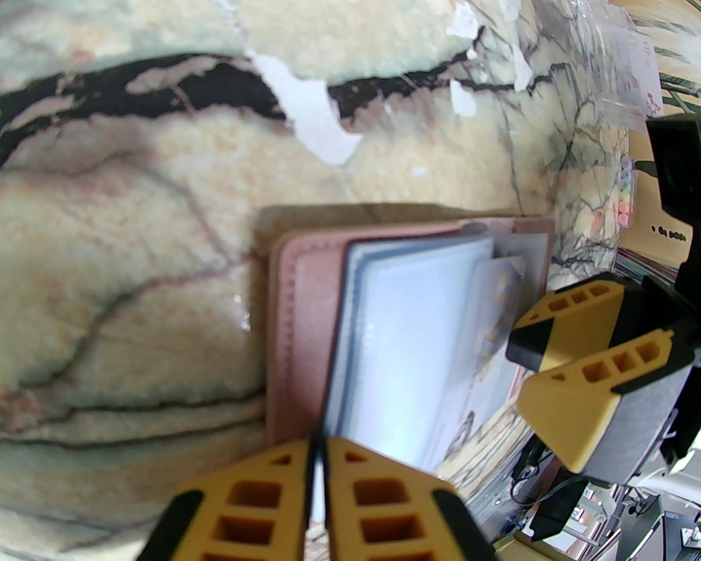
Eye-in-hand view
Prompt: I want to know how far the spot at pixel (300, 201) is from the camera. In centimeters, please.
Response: roughly 7.4 cm

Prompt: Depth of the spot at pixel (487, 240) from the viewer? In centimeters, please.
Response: roughly 10.5 cm

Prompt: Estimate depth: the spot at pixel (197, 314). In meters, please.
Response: roughly 0.067 m

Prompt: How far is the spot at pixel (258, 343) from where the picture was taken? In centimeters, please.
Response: roughly 7.7 cm

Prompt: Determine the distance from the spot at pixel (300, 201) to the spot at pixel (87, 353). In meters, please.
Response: roughly 0.052 m

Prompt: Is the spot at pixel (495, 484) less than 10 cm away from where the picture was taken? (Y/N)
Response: N

